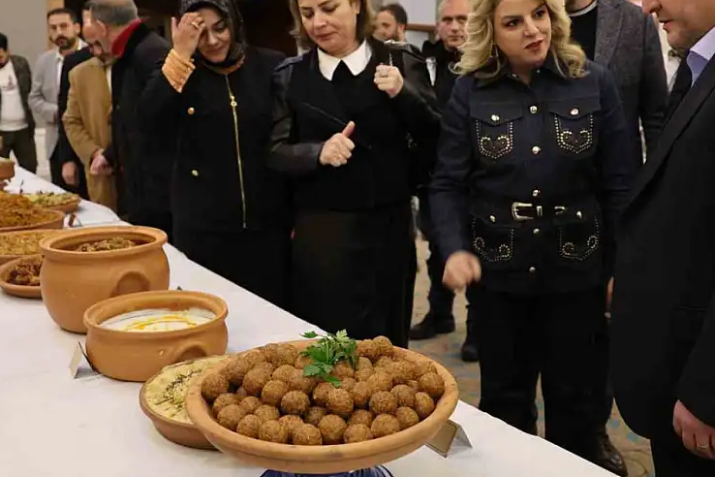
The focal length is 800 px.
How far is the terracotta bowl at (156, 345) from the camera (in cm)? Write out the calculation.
Edges: (84, 340), (227, 331)
Actual span ≈ 21.2 cm
Apparent span = √((227 - 84)² + (340 - 331)²) = 143 px
Depth = focal length · actual span / apparent span = 800 · 21.2 / 143 = 118.6 cm
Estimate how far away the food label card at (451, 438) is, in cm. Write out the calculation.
Edges: (462, 426), (437, 454)
Actual span ≈ 4.7 cm
Apparent span = √((462 - 437)² + (454 - 426)²) = 38 px
Depth = focal length · actual span / apparent span = 800 · 4.7 / 38 = 98.9 cm
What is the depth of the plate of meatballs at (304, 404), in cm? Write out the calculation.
Edges: (185, 404), (457, 404)
Actual span ≈ 27.8 cm
Apparent span = 457 - 185 = 272 px
Depth = focal length · actual span / apparent span = 800 · 27.8 / 272 = 81.8 cm
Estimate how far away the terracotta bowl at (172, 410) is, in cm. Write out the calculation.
Edges: (205, 357), (205, 450)
Actual span ≈ 11.7 cm
Apparent span = 450 - 357 = 93 px
Depth = focal length · actual span / apparent span = 800 · 11.7 / 93 = 100.6 cm
